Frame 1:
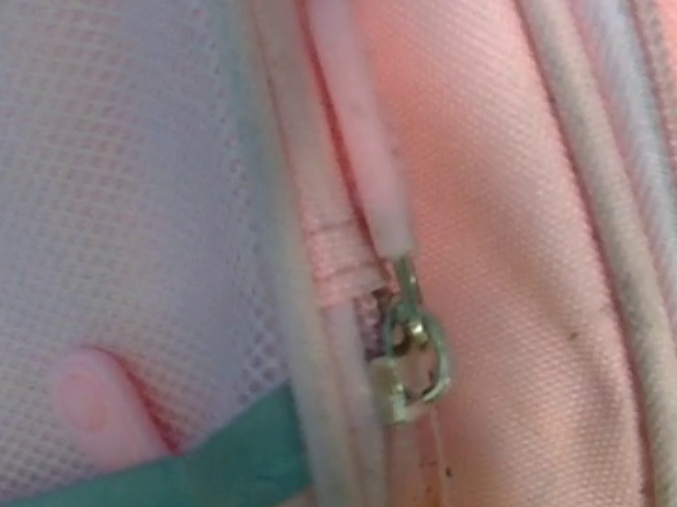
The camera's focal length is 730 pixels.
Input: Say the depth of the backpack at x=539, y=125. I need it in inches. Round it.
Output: 3 inches
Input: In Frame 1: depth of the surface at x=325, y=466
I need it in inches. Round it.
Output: 3 inches
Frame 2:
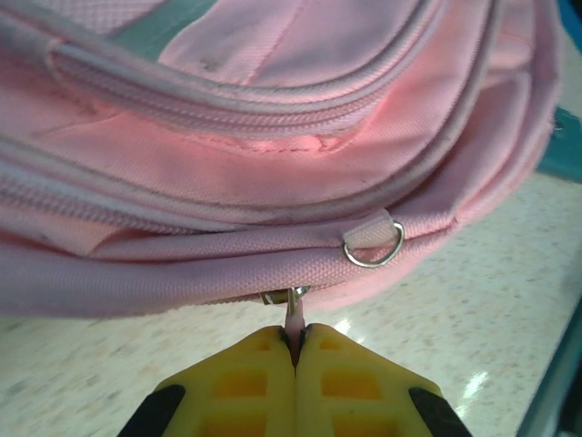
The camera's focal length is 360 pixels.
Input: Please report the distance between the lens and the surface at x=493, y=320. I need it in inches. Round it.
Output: 11 inches
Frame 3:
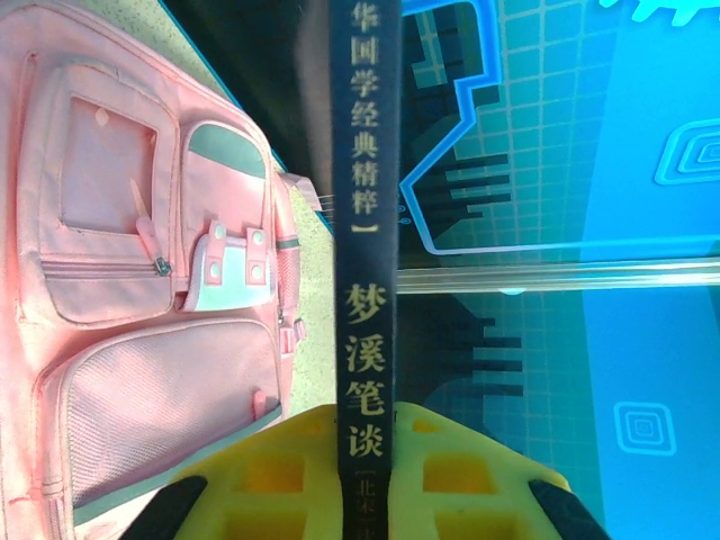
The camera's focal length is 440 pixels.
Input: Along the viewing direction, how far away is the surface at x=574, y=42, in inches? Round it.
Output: 17 inches
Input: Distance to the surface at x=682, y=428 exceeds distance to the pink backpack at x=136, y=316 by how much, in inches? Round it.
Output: 14 inches
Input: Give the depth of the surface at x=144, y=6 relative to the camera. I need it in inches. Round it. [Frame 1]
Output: 3 inches
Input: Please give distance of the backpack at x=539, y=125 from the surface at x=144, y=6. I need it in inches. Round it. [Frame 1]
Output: 2 inches
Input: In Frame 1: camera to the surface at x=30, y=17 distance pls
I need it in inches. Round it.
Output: 3 inches
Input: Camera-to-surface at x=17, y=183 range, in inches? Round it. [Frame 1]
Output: 3 inches
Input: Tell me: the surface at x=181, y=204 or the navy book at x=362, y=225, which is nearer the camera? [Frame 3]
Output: The navy book at x=362, y=225
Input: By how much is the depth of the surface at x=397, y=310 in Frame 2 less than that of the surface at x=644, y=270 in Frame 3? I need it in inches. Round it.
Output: 20 inches
